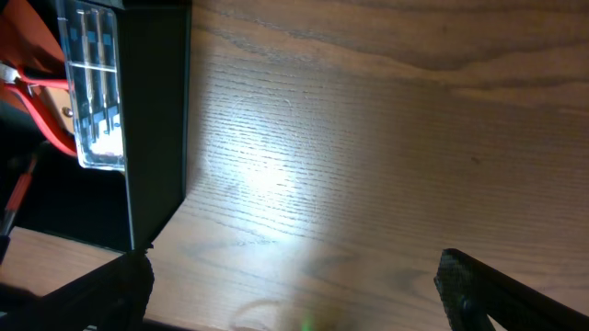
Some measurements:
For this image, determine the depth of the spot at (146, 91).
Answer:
The camera is 0.19 metres from the spot at (146, 91).
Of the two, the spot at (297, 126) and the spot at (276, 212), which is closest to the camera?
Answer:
It looks like the spot at (297, 126) is nearer.
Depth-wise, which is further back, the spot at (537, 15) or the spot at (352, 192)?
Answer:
It would be the spot at (352, 192).
